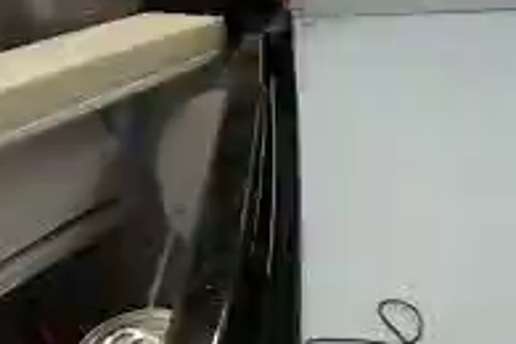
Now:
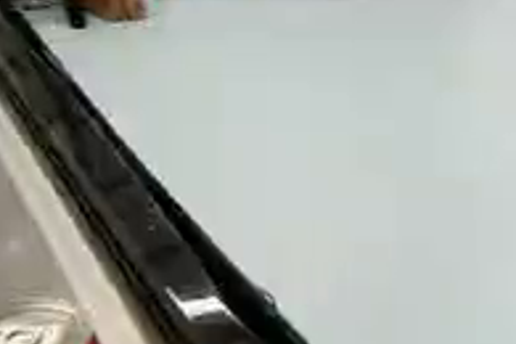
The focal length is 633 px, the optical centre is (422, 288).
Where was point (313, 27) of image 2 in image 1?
[448, 52]
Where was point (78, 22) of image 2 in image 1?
hidden
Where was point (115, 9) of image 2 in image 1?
hidden
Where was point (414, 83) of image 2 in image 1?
out of view
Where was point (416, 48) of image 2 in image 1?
out of view
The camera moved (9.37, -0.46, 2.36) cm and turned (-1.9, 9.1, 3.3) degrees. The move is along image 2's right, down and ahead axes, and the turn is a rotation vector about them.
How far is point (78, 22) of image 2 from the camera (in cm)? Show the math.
Same point in image 1: hidden, so can't triangulate
Depth ≈ 279.2 cm
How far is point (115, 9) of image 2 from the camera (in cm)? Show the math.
Same point in image 1: hidden, so can't triangulate
Depth ≈ 288.6 cm
